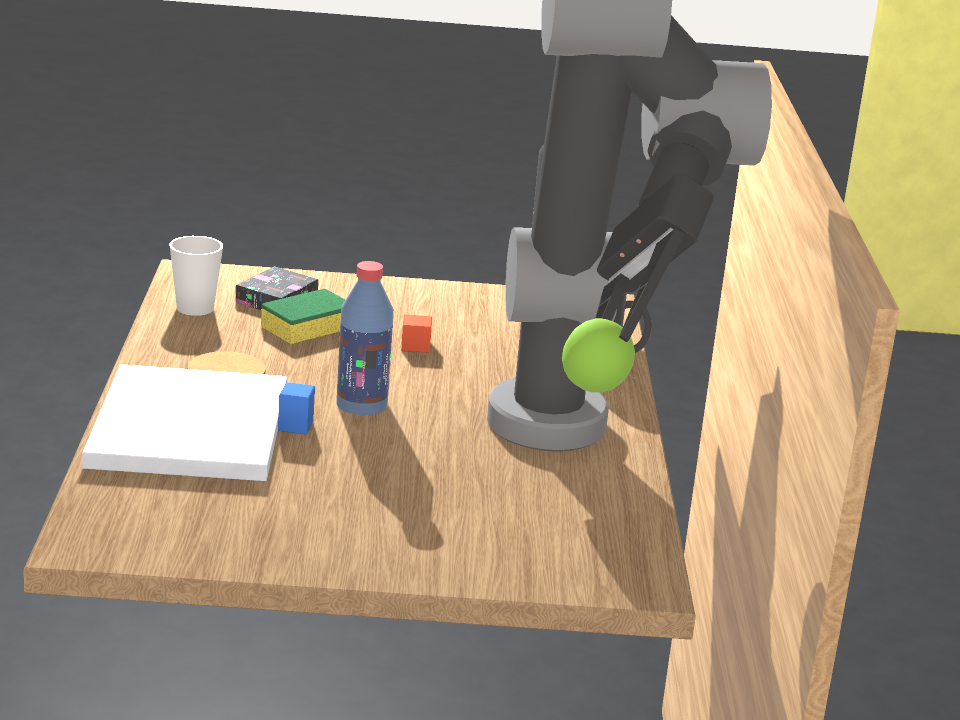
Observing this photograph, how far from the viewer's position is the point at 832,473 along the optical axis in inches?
72.14

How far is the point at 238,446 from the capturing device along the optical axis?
205.0 centimetres

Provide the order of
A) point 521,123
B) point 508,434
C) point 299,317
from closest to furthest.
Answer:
point 508,434 < point 299,317 < point 521,123

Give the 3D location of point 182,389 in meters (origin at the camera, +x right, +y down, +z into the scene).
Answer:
(-0.348, 0.034, 2.170)

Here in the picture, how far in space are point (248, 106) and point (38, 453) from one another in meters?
2.340

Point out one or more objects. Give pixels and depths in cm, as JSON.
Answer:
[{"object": "box", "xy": [273, 287], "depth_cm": 246.1}, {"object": "bottle", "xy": [365, 344], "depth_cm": 215.5}]

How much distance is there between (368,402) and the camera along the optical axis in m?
2.186

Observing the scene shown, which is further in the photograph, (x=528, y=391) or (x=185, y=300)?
(x=185, y=300)

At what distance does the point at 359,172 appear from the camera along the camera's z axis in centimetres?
517.1

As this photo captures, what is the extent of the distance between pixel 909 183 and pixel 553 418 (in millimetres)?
2355

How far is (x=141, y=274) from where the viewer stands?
14.334 ft

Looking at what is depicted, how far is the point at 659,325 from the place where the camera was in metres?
4.335

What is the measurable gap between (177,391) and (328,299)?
1.050 feet

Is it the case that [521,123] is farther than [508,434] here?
Yes

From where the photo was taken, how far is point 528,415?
214.6 cm

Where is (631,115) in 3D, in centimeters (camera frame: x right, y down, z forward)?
(48.1, -77.6, 589.2)

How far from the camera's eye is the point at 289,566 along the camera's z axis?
186.5 cm

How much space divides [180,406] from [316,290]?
0.369m
